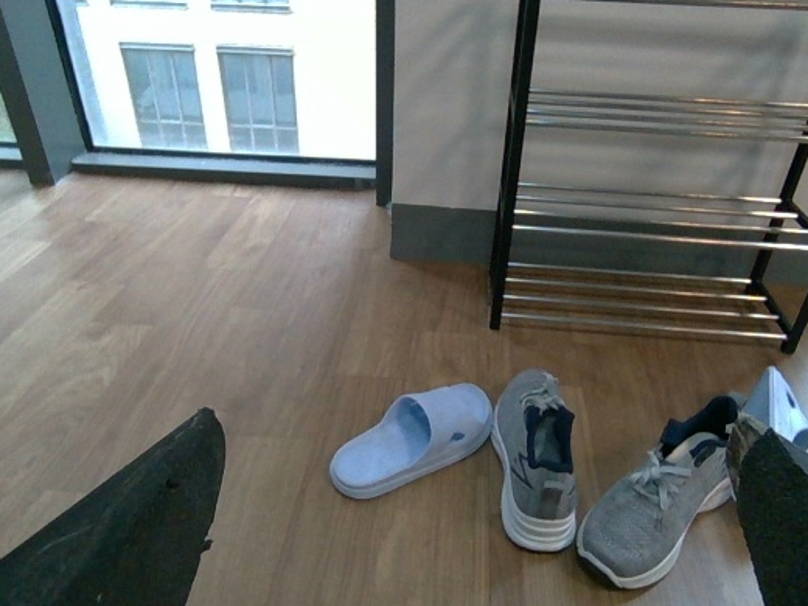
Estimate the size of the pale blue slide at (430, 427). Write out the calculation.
Actual size ≈ 21.2 cm
Endpoints: (330, 472), (489, 402)
Apparent size = sqrt((489 - 330)^2 + (472 - 402)^2) = 174 px
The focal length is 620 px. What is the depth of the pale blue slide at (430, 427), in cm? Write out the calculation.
Distance from the camera = focal length * actual size / apparent size = 620 * 21.2 / 174 = 75.5 cm
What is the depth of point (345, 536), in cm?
67.0
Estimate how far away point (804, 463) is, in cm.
8.5
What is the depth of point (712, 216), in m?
1.110
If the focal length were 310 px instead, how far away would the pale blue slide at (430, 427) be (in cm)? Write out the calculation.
Distance from the camera = focal length * actual size / apparent size = 310 * 21.2 / 174 = 37.8 cm
